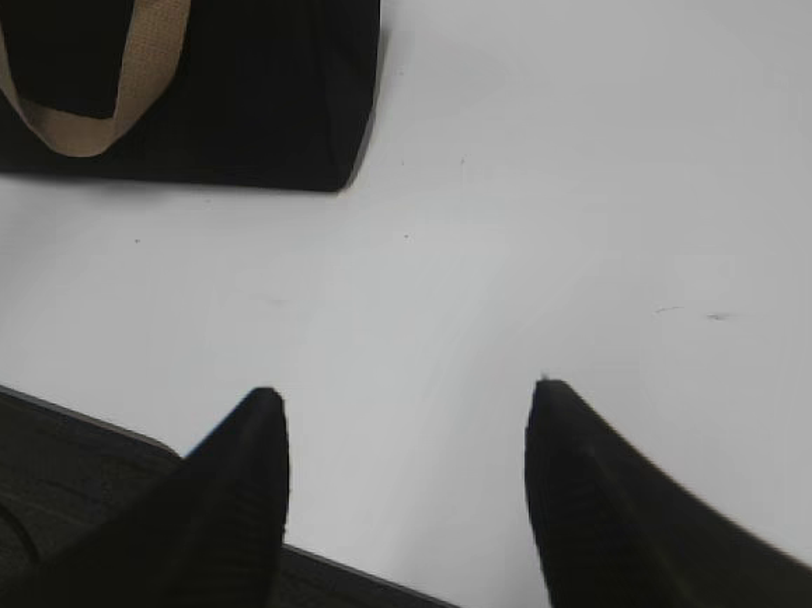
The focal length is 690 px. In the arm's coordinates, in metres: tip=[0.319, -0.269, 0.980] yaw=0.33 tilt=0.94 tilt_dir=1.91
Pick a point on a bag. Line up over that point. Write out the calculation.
Bag: pixel (226, 84)
Going straight down, the gripper lands at: (411, 581)
Gap right in the image: about -0.085 m
Gap up in the image: about 0.215 m
Image right, in the arm's axes = (cos(yaw), sin(yaw)) = (cos(0.33), sin(0.33)) = (0.946, 0.324)
Image up, in the arm's axes = (-sin(yaw), cos(yaw)) = (-0.324, 0.946)
Move = gap right * image right + gap up * image up = -0.085 * (0.946, 0.324) + 0.215 * (-0.324, 0.946) = (-0.150, 0.176) m
Goal = tip + move = (0.319, -0.269) + (-0.150, 0.176) = (0.169, -0.093) m
Distance to move = sqrt((-0.150)^2 + 0.176^2) = 0.231 m
Lined up before the move (within 0.02 m)? 0.231 >= 0.02, so no
